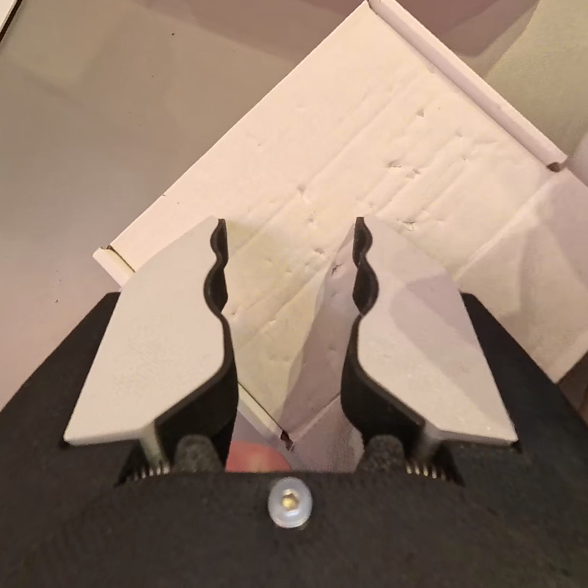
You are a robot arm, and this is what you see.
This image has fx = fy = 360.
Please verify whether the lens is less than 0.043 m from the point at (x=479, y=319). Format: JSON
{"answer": false}
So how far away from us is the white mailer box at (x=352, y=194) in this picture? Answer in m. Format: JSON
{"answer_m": 0.141}
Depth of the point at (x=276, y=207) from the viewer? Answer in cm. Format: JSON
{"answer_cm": 14.2}
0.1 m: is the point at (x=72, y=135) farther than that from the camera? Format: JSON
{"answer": true}
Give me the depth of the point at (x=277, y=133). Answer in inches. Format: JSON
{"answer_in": 5.5}
